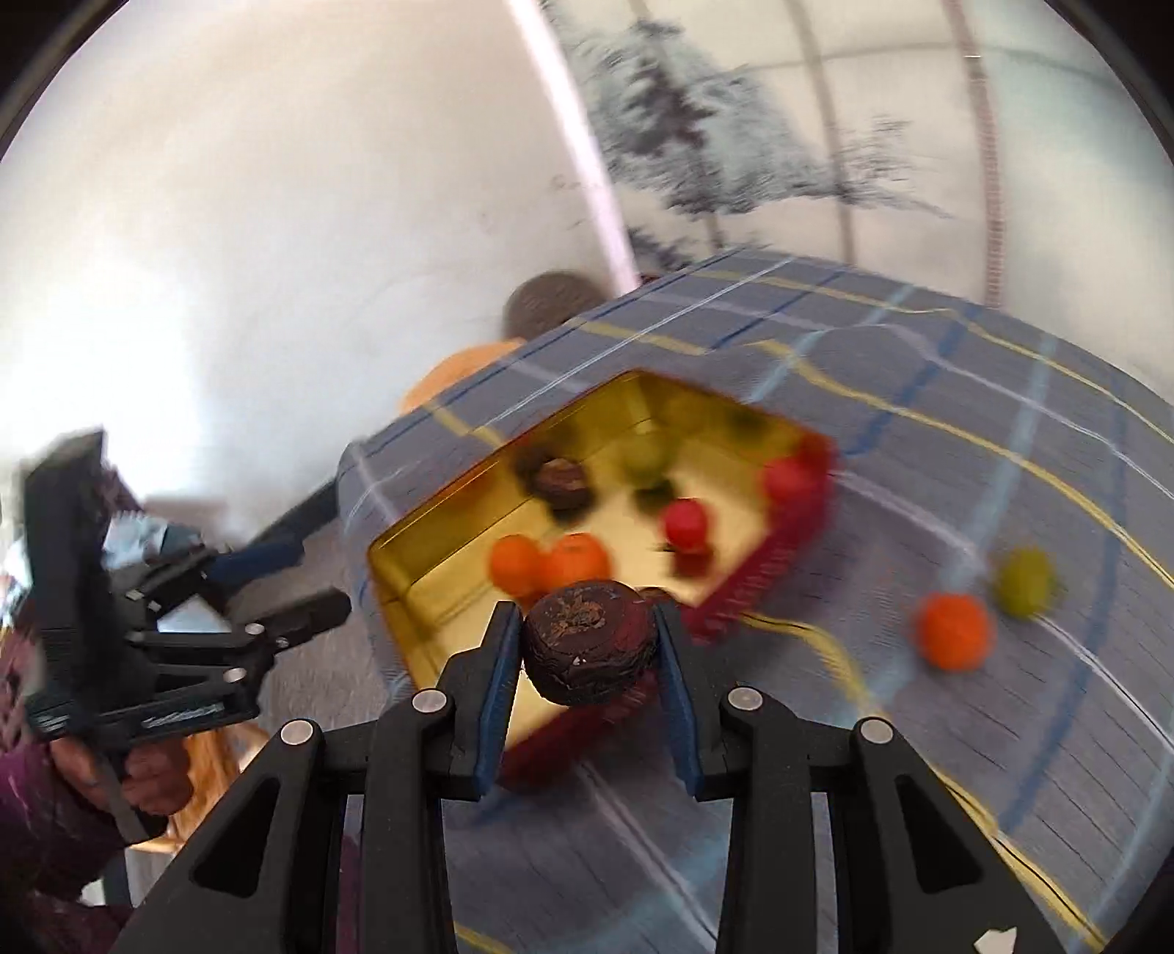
[request] Camera distance of the green fruit at 646,455?
[reply] around 28 centimetres
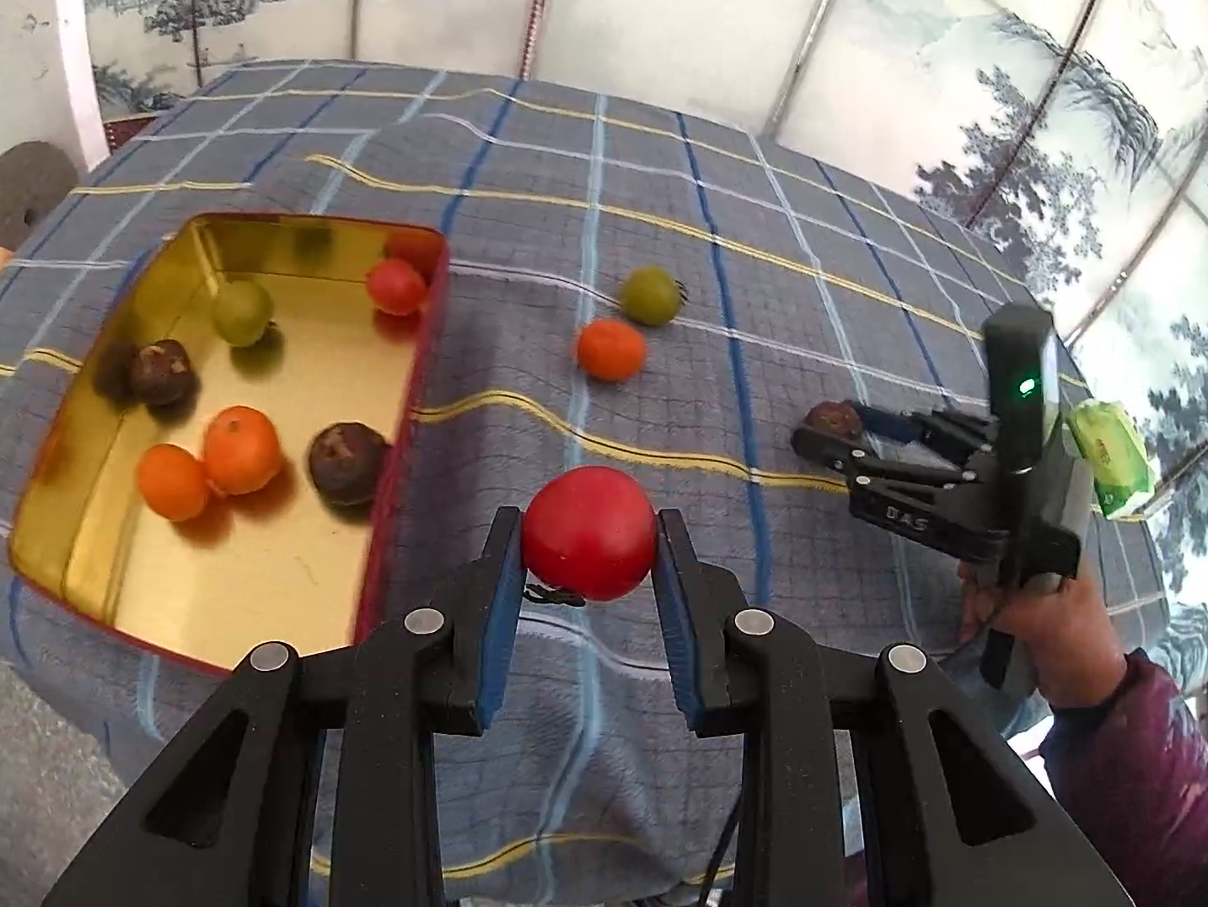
[request] Camera distance of the green fruit at 244,309?
[reply] around 23 centimetres
